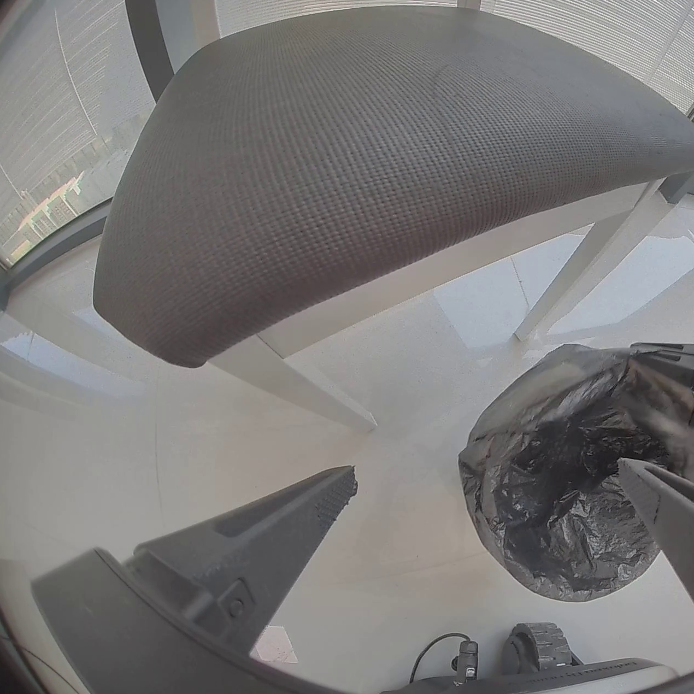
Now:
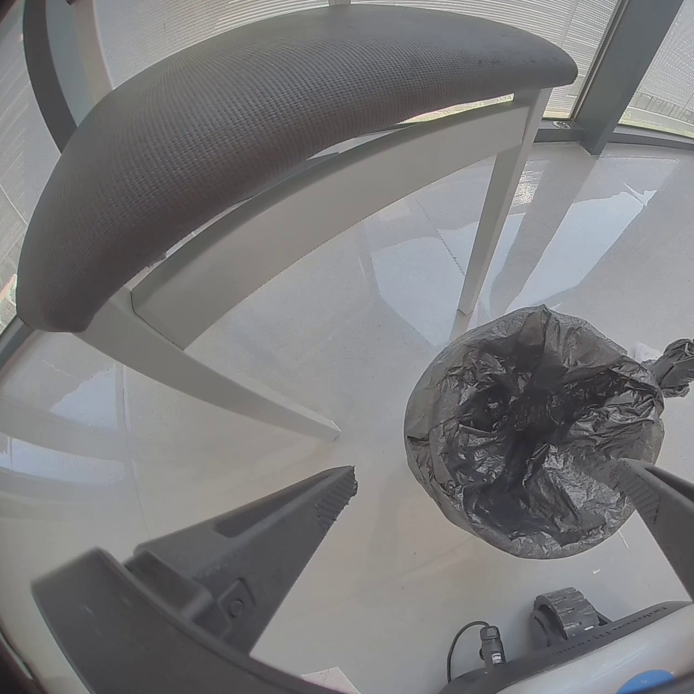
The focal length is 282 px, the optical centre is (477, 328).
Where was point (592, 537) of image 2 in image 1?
[603, 587]
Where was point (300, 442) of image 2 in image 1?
[334, 426]
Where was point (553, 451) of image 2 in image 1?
[581, 498]
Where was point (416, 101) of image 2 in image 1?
[595, 188]
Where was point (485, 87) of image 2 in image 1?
[645, 174]
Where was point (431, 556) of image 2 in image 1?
[433, 562]
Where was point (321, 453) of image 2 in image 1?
[352, 442]
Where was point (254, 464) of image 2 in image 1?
[284, 436]
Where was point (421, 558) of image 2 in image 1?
[423, 562]
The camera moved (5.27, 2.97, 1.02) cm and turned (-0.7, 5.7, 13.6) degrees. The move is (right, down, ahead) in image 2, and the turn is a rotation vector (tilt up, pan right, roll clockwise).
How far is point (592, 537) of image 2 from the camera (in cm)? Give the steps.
In image 1: (603, 587)
Lens distortion: too large to triangulate
Estimated depth ≈ 20.4 cm
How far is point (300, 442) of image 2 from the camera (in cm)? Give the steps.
In image 1: (334, 426)
Lens distortion: too large to triangulate
Estimated depth ≈ 39.1 cm
